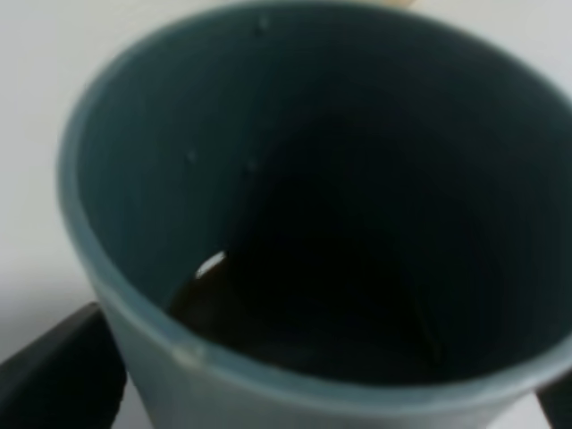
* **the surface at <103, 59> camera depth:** 9.2 inches
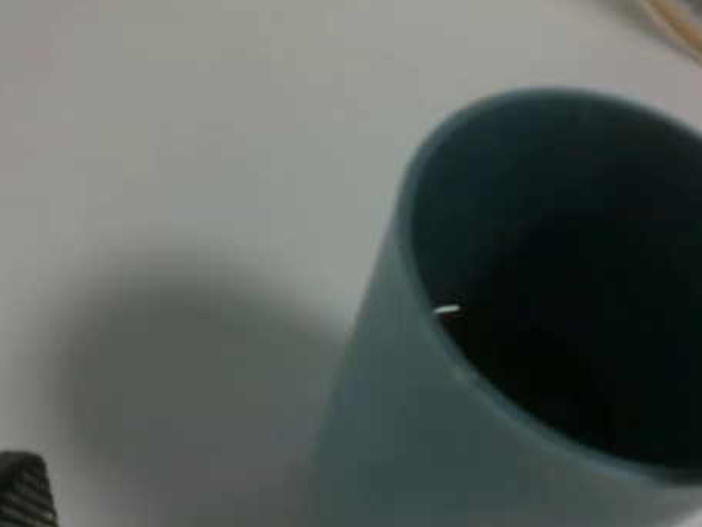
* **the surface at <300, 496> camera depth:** 7.9 inches
